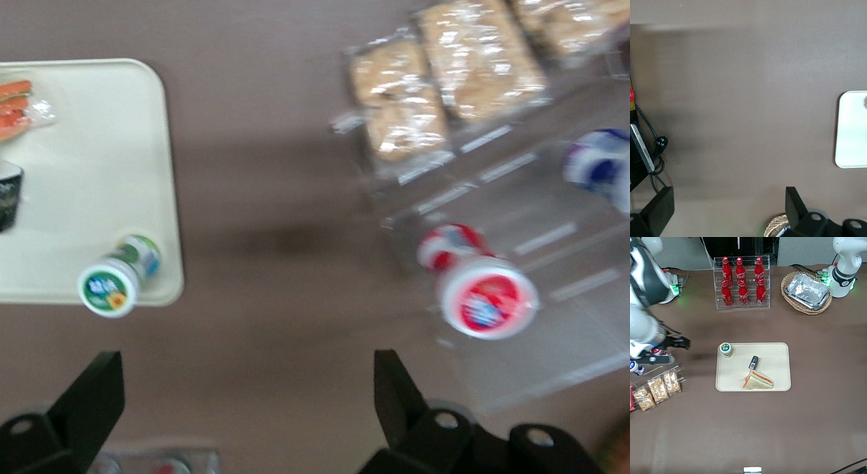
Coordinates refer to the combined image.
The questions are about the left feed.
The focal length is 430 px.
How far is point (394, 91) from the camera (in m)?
0.367
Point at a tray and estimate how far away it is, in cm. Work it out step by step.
Location: (86, 161)
Opposite edges: (50, 61), (50, 304)
Size in pixels = 304 − 61 = 243 px
Actual size ≈ 27.7 cm
Distance from the camera = focal length × actual size ÷ size in pixels = 430 × 27.7 ÷ 243 = 49.0 cm
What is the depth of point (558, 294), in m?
0.462
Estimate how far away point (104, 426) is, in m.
0.124
